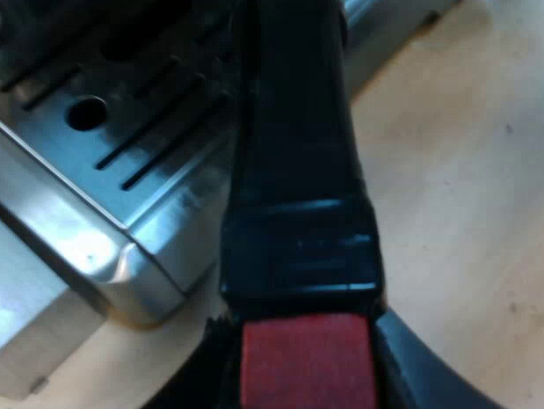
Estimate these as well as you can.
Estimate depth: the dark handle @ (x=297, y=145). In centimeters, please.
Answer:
9.9
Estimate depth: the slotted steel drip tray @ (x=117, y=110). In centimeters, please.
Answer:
24.7
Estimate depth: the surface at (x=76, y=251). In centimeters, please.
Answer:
21.7
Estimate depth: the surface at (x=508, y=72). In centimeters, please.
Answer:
32.7
